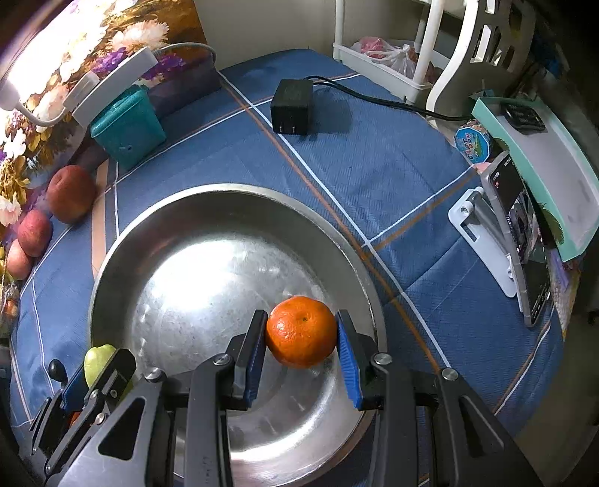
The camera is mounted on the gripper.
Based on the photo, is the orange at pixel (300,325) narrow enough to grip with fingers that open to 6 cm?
yes
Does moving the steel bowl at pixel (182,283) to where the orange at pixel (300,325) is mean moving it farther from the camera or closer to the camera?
closer
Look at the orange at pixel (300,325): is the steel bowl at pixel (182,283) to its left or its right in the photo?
left
